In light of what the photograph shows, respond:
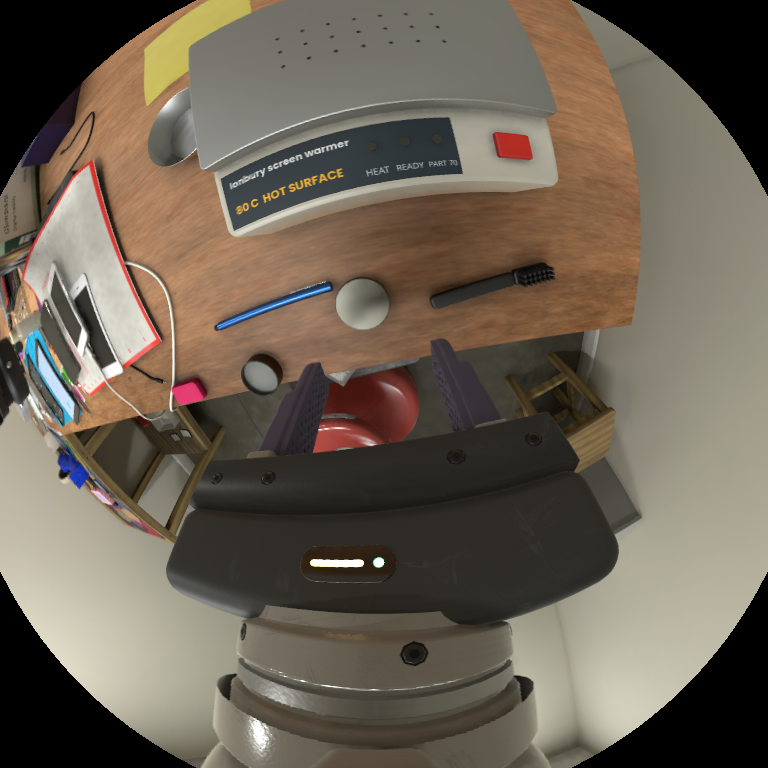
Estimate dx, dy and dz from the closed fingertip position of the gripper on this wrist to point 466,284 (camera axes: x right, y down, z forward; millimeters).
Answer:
(70, -68, 35)

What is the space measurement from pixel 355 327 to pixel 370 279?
0.041 m

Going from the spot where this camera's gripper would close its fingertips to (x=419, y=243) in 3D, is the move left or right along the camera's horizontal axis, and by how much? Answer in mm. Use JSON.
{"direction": "right", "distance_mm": 31}

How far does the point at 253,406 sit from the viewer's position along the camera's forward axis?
1.214 m

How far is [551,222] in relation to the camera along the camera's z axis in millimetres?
155

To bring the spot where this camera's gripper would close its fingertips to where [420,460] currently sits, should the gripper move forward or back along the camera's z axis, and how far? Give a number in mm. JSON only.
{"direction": "back", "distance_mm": 92}

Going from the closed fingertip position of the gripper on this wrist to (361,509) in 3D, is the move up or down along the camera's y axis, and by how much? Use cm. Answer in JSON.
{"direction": "down", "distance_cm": 3.9}

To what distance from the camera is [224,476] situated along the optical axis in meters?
0.066

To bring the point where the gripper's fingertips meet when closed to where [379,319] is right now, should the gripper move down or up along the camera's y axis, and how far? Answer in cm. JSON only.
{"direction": "up", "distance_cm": 4.0}

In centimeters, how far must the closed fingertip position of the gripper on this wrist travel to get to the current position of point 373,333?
7.1

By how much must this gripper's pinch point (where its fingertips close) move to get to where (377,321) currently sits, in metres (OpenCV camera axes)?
(-0.001, -0.039, 0.050)

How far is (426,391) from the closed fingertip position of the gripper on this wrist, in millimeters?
1042

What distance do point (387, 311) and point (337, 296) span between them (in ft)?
0.135

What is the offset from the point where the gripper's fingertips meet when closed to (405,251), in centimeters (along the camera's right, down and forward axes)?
(2.0, -8.9, 2.5)

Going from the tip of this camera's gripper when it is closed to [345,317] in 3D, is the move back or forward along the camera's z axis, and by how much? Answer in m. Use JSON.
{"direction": "forward", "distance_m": 0.047}

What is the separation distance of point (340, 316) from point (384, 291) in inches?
1.59

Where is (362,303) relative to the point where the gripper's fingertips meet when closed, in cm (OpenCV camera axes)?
(-1.3, -5.1, 4.1)

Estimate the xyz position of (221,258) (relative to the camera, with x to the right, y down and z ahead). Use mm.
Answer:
(-138, -107, 170)

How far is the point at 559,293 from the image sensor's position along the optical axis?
0.191 m

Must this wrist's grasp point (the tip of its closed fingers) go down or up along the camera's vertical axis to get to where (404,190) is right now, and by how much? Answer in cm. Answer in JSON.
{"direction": "up", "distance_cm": 9.5}
